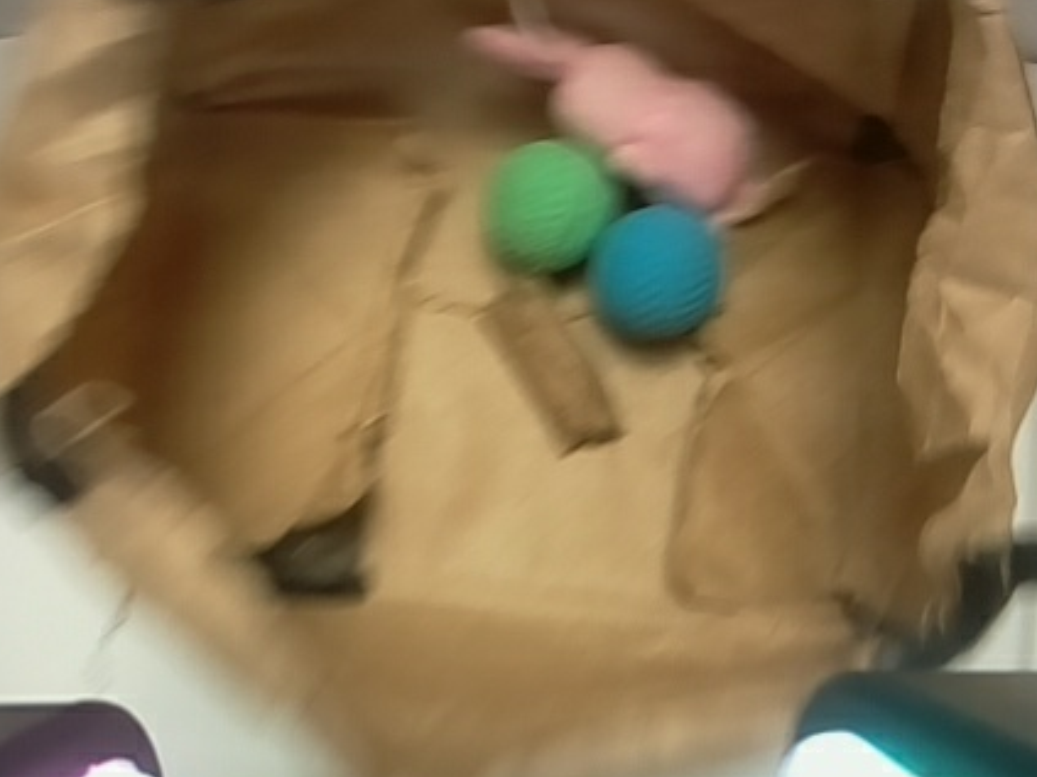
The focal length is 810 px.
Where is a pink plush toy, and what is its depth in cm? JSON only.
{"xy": [670, 133], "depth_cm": 23.5}
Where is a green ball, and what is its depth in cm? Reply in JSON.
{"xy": [555, 199], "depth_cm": 23.9}
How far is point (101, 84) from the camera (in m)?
0.181
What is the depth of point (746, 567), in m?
0.252
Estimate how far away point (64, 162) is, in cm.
17.9
